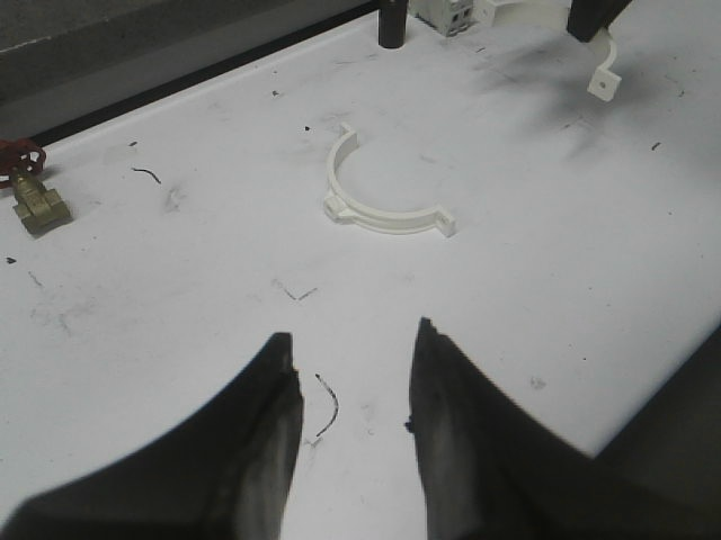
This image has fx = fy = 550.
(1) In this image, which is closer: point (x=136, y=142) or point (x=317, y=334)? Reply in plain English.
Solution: I'd say point (x=317, y=334).
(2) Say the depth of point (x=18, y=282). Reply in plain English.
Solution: Around 41.1 centimetres.
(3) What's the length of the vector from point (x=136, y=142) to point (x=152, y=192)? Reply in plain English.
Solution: Around 6.9 centimetres.
